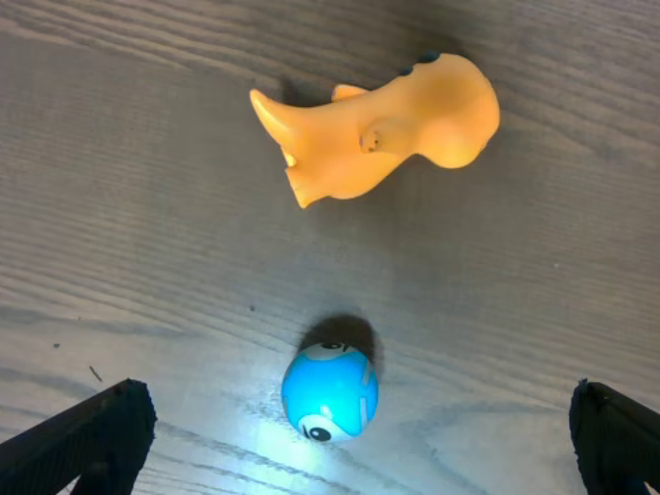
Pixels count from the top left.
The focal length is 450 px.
For the TCP to aim directly at the yellow toy at pixel 428,116, the required in-plane correction is 0.04 m right and 0.03 m up.
Measured from the fingertips, the blue ball at pixel 330,380 is 0.16 m away.
Along where the gripper points, the separation between its tips and the yellow toy at pixel 428,116 is 0.19 m.
